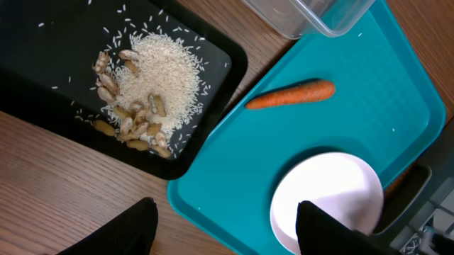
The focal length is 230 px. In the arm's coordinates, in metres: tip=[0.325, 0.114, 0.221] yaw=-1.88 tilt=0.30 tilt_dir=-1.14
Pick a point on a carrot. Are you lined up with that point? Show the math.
Carrot: at (314, 91)
Going straight down, the gripper lands at: (189, 112)
Offset right in the picture ~ 0.165 m
Offset up in the picture ~ 0.028 m
Picture right, in the arm's axes = (cos(yaw), sin(yaw)) = (cos(-1.88), sin(-1.88)) = (-0.304, -0.953)
Picture up, in the arm's axes = (-sin(yaw), cos(yaw)) = (0.953, -0.304)
Move = offset right * picture right + offset up * picture up = 0.165 * (-0.304, -0.953) + 0.028 * (0.953, -0.304) = (-0.023, -0.166) m
New position = tip + move = (0.325, 0.114) + (-0.023, -0.166) = (0.302, -0.052) m
Length of the move = sqrt((-0.023)**2 + (-0.166)**2) = 0.168 m
Lined up (within 0.02 m)? 0.168 >= 0.02, so no
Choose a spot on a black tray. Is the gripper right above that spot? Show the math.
Black tray: at (38, 49)
Going straight down, the gripper lands at: (189, 112)
Offset right in the picture ~ -0.164 m
Offset up in the picture ~ 0.076 m
Picture right, in the arm's axes = (cos(yaw), sin(yaw)) = (cos(-1.88), sin(-1.88)) = (-0.304, -0.953)
Picture up, in the arm's axes = (-sin(yaw), cos(yaw)) = (0.953, -0.304)
Move = offset right * picture right + offset up * picture up = -0.164 * (-0.304, -0.953) + 0.076 * (0.953, -0.304) = (0.122, 0.133) m
New position = tip + move = (0.325, 0.114) + (0.122, 0.133) = (0.447, 0.247) m
Length of the move = sqrt(0.122**2 + 0.133**2) = 0.180 m
Lined up (within 0.02 m)? 0.180 >= 0.02, so no
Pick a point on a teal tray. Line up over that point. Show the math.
Teal tray: at (379, 122)
Going straight down, the gripper lands at: (189, 112)
Offset right in the picture ~ 0.308 m
Offset up in the picture ~ -0.027 m
Picture right, in the arm's axes = (cos(yaw), sin(yaw)) = (cos(-1.88), sin(-1.88)) = (-0.304, -0.953)
Picture up, in the arm's axes = (-sin(yaw), cos(yaw)) = (0.953, -0.304)
Move = offset right * picture right + offset up * picture up = 0.308 * (-0.304, -0.953) + (-0.027) * (0.953, -0.304) = (-0.119, -0.285) m
New position = tip + move = (0.325, 0.114) + (-0.119, -0.285) = (0.206, -0.171) m
Length of the move = sqrt((-0.119)**2 + (-0.285)**2) = 0.309 m
Lined up to begin with (within 0.02 m)? 0.309 >= 0.02, so no
